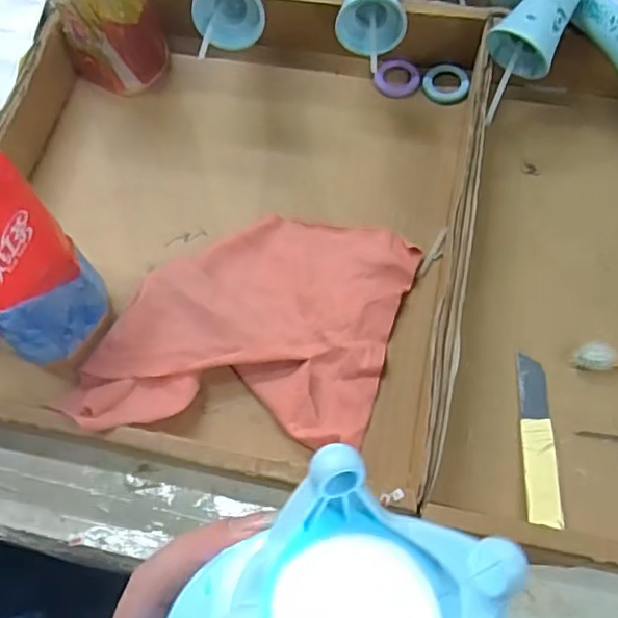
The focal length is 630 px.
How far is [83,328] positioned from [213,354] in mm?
94

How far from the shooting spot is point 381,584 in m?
0.144

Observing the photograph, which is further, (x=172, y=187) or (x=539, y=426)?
(x=172, y=187)

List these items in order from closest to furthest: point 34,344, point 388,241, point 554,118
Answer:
point 34,344, point 388,241, point 554,118

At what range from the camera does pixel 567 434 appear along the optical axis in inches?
15.94

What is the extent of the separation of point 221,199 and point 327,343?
0.483ft

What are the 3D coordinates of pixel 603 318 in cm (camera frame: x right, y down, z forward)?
(19.9, 0.7, 42.9)

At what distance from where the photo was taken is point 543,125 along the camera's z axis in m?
0.502

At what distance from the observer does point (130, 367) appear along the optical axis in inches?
16.64

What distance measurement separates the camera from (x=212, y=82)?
0.541 m

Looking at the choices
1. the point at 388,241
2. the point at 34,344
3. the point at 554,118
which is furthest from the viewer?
the point at 554,118

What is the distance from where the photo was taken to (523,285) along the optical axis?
44.2 cm

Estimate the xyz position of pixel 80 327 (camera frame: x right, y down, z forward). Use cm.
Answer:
(-15.3, 1.2, 42.6)

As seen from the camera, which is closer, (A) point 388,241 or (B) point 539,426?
(B) point 539,426

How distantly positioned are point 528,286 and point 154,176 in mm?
296

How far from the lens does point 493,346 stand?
1.404 feet

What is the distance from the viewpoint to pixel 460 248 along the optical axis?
414 mm

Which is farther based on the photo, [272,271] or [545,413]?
[272,271]

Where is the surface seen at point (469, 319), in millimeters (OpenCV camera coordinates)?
(111, 8, 438)

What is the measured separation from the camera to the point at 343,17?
1.509 ft

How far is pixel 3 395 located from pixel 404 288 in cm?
28.8

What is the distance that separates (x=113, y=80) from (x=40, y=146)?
0.081m

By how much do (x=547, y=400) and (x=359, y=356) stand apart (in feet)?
0.413
